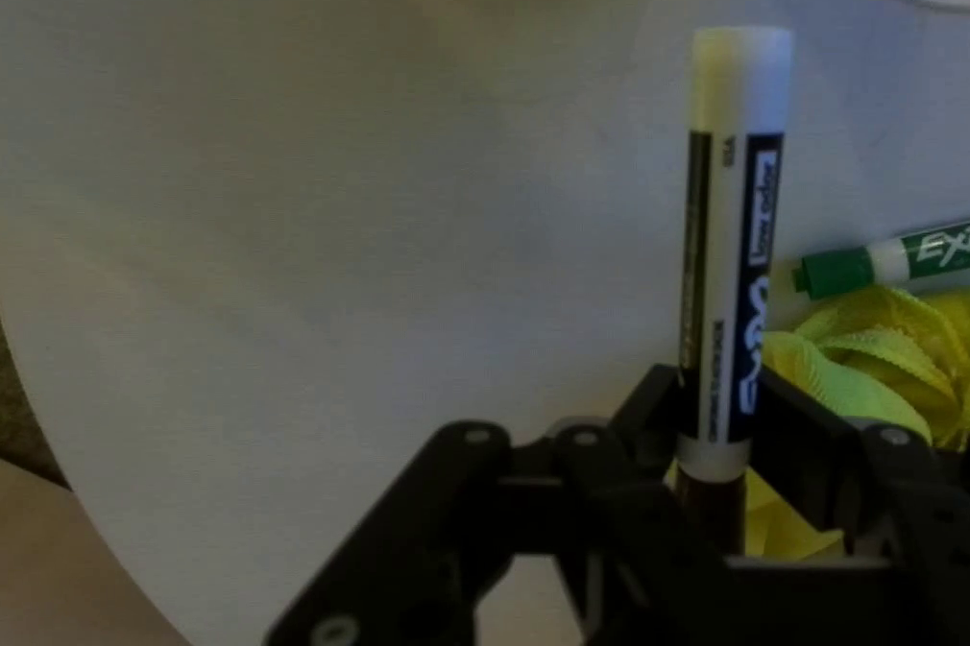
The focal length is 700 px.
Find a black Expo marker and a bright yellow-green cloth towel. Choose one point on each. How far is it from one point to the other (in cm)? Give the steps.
Black Expo marker: at (740, 54), depth ≈ 11.6 cm
Bright yellow-green cloth towel: at (949, 364), depth ≈ 26.5 cm
Gap in the image plane ≈ 12.9 cm
Depth gap = 26.5 - 11.6 = 14.9 cm
Total distance = sqrt(gap in the image plane^2 + depth gap^2) = sqrt(12.9^2 + 14.9^2) = 19.7 cm
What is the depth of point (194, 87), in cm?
24.4
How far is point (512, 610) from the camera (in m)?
0.11
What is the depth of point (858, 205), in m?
0.26
